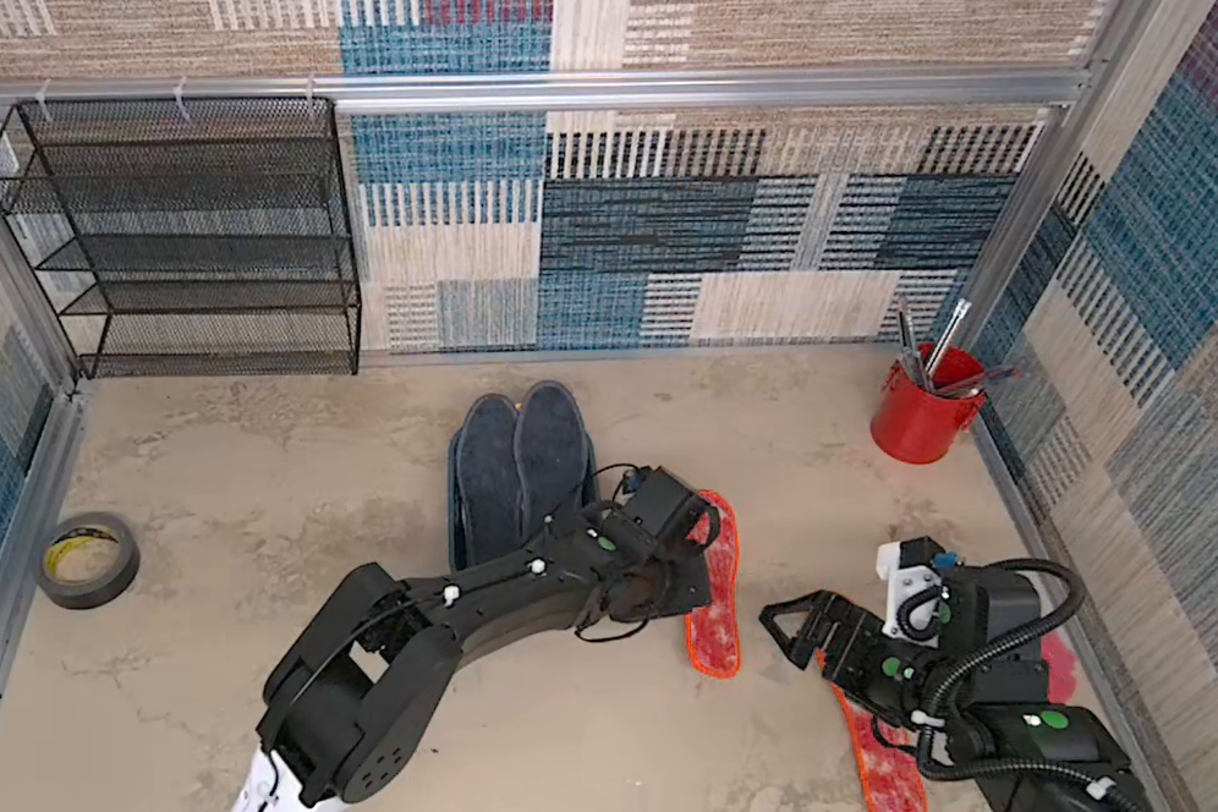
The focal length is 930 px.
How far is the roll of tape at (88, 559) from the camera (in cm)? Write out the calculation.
Opposite edges: (33, 559), (142, 559)
Physical size ~ 11.9 cm
Apparent size = 142 - 33 = 109 px
Depth = focal length * physical size / apparent size = 930 * 11.9 / 109 = 101.5 cm
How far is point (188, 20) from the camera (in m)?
0.908
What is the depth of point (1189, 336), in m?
0.854
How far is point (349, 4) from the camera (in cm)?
90.4
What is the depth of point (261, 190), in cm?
108.2
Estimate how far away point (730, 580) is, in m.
1.007
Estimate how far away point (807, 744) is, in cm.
89.9
